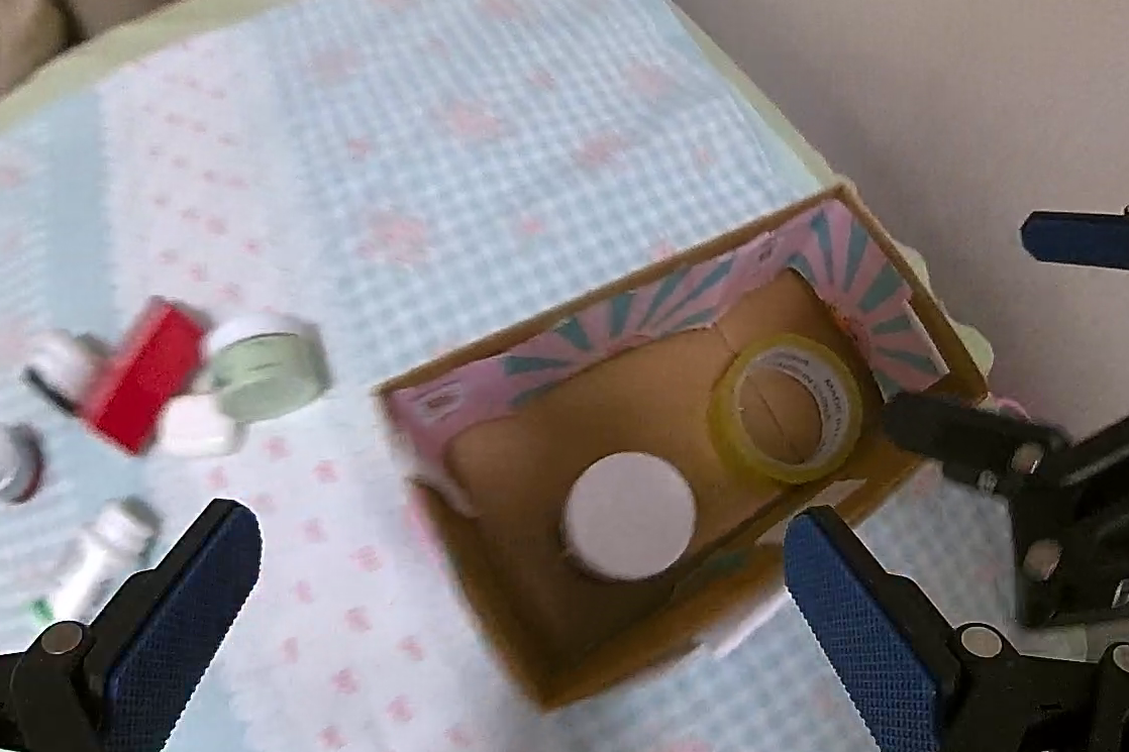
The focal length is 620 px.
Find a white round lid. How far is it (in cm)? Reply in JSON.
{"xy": [631, 514], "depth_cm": 32.7}
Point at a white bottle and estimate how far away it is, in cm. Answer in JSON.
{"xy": [106, 559], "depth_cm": 32.8}
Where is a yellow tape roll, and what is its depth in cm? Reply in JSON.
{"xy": [790, 408], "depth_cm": 40.0}
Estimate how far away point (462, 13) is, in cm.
56.7
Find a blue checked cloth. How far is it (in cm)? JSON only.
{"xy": [424, 199], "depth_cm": 48.1}
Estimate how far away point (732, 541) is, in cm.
36.2
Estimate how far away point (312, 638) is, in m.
0.345
